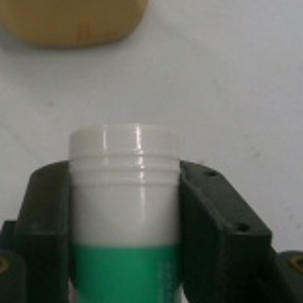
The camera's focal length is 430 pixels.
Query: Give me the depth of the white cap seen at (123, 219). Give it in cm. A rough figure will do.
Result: 8 cm
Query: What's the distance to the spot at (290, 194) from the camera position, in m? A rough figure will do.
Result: 0.19 m
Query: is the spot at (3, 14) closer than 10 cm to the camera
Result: no
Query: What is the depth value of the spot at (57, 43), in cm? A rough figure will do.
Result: 20 cm
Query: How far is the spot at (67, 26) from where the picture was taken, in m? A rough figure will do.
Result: 0.19 m
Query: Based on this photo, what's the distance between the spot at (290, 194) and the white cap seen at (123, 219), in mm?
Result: 135 mm
